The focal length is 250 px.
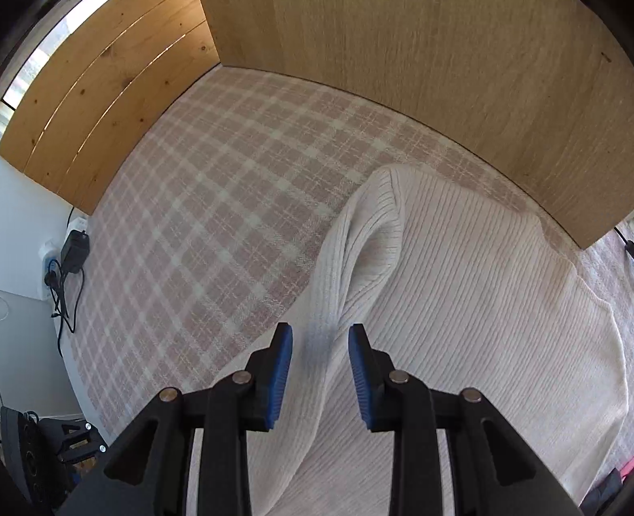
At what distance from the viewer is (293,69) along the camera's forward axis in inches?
9.25

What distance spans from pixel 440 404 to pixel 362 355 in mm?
36

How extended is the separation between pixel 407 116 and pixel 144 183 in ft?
1.039

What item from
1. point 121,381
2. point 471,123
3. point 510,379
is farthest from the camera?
point 121,381

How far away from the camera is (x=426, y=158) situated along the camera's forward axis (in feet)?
0.579

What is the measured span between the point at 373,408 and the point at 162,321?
20.9 centimetres

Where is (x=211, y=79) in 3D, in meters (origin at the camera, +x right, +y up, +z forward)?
(-0.167, 0.284, 0.295)

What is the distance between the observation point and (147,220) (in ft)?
0.776

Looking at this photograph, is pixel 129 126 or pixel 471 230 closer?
pixel 471 230

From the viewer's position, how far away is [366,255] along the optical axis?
0.481 feet

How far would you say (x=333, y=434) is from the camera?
130mm

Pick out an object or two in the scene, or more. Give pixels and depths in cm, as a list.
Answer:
- sweater (501, 319): 12.3 cm

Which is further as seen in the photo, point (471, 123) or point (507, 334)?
point (471, 123)

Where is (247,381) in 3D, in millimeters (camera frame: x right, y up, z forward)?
(-23, -40, 72)

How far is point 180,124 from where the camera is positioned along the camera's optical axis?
0.275 meters

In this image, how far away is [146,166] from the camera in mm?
270

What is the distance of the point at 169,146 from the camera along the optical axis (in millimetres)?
265
